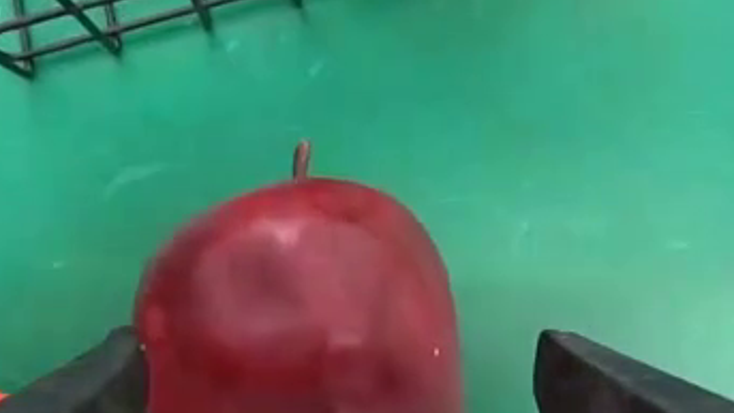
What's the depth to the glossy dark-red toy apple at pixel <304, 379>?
11.1 centimetres

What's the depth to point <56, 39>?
18.6 centimetres

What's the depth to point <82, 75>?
18.5 centimetres

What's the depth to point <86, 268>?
17.5 centimetres

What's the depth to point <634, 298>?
18.0 centimetres

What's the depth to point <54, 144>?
18.1 centimetres

